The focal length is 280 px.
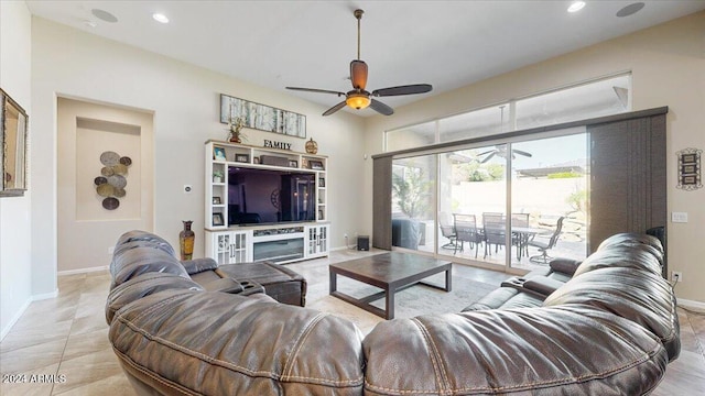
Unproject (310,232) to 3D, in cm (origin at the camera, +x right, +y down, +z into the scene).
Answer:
(-83, 68, 541)

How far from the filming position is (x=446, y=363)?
51cm

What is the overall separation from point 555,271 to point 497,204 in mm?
2174

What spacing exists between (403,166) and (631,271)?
5235 mm

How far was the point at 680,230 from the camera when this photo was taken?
10.5ft

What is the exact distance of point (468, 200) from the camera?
16.9 feet

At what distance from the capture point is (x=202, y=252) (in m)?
4.51

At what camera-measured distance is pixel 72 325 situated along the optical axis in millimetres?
2605

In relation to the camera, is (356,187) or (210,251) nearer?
(210,251)

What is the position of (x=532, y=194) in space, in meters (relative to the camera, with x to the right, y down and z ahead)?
(2.87, -0.06, 4.38)

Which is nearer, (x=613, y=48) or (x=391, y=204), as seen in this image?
(x=613, y=48)

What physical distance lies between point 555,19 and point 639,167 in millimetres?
2070

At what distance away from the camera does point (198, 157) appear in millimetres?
4504

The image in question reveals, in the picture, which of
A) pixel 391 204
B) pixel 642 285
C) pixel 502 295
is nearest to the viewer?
pixel 642 285

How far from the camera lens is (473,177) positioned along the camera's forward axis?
16.6ft

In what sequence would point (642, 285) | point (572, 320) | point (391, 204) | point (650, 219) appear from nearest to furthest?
point (572, 320) → point (642, 285) → point (650, 219) → point (391, 204)

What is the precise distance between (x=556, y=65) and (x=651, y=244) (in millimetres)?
3399

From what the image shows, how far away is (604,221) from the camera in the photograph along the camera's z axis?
3619 millimetres

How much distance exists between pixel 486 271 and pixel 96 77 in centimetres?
641

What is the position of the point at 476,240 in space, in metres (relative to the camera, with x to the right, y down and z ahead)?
(2.28, 0.78, 5.06)

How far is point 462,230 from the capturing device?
5254 mm

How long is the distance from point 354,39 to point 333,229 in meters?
3.94

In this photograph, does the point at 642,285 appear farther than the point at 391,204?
No
